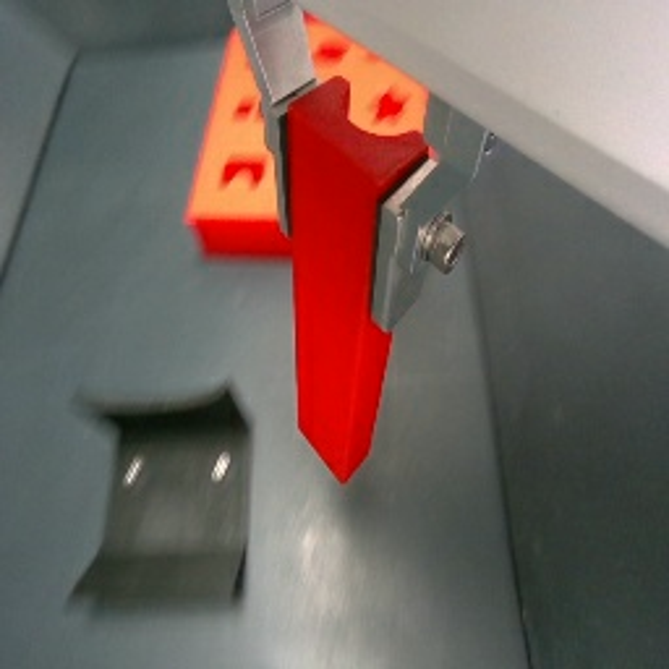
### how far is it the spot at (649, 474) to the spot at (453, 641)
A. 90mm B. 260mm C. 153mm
C

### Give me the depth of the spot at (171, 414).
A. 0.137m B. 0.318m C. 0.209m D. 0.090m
B

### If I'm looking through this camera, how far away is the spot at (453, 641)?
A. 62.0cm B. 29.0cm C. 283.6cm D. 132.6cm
B

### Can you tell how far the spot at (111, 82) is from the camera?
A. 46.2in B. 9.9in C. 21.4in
C

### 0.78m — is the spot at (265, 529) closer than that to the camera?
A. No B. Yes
B

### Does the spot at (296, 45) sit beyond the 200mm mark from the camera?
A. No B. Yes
A

